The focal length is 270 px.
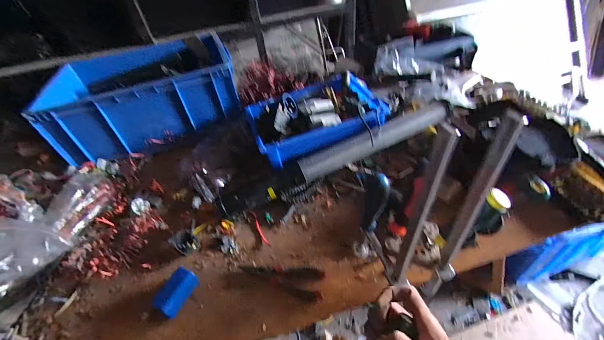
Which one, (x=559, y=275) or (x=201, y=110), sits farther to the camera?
(x=559, y=275)

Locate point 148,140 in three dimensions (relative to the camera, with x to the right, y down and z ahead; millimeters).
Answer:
(-414, -79, 728)

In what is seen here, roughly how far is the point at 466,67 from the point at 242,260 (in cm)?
92.1

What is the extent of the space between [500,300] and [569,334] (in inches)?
8.58

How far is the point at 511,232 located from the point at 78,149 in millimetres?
997

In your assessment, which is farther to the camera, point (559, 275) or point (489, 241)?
point (559, 275)

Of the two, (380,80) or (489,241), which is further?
(380,80)

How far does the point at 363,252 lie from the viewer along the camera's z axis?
481mm

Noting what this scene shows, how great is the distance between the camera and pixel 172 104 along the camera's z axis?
0.704m

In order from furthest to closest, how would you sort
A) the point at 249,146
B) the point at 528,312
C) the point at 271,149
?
1. the point at 528,312
2. the point at 249,146
3. the point at 271,149

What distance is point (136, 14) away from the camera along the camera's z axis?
0.865 m

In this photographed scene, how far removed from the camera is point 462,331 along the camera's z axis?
996 millimetres

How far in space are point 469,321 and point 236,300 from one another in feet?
3.336

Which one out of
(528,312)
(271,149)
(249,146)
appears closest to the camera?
(271,149)

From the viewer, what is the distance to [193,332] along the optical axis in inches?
16.74

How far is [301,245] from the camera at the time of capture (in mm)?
512

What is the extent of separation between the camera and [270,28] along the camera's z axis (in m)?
1.227

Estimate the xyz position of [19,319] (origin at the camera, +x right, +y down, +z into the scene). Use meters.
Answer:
(-0.482, 0.254, 0.462)

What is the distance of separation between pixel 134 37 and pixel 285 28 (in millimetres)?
619

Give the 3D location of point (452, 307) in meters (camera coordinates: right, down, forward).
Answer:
(0.597, 0.544, 1.072)

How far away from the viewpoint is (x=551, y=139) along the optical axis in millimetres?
502

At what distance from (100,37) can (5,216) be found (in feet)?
2.212

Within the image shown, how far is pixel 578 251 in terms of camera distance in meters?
1.020
